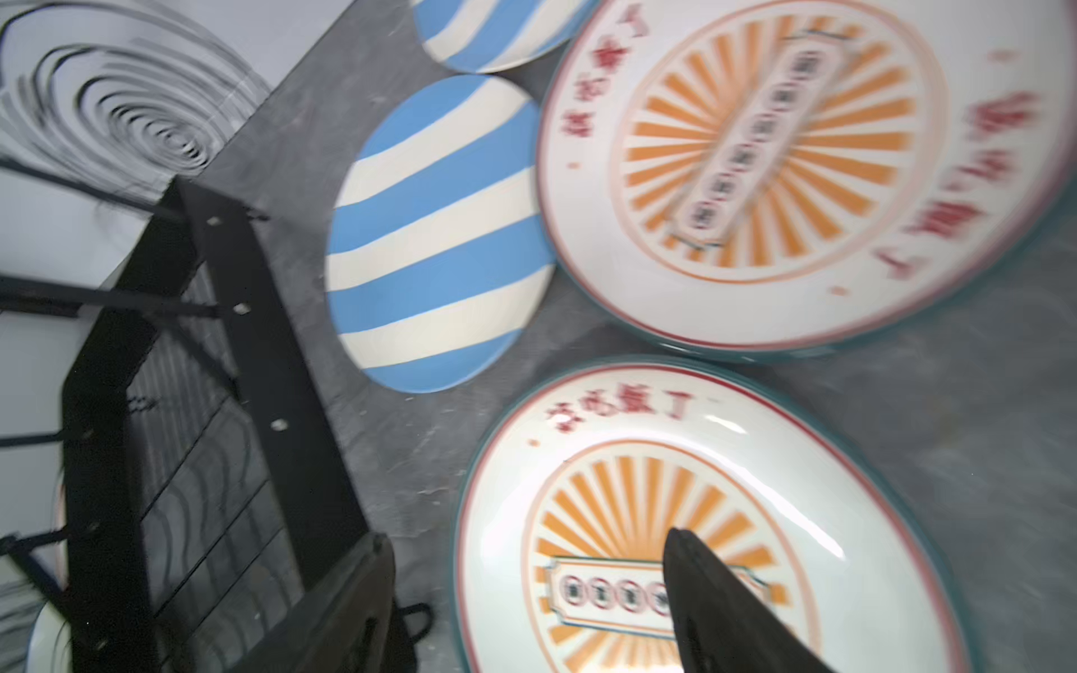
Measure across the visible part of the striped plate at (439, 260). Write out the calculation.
Physical size ≈ 20.3 cm
Edge pixels: (421, 91), (451, 385)
Apparent size = √((451 - 421)² + (385 - 91)²) = 296 px
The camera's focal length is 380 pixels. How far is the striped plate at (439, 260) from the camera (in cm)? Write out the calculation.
Depth = focal length · physical size / apparent size = 380 · 20.3 / 296 = 26.1 cm
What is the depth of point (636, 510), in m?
0.18
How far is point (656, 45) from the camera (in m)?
0.20
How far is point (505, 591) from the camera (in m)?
0.21
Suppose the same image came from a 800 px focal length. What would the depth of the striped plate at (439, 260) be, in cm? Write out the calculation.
Depth = focal length · physical size / apparent size = 800 · 20.3 / 296 = 54.9 cm
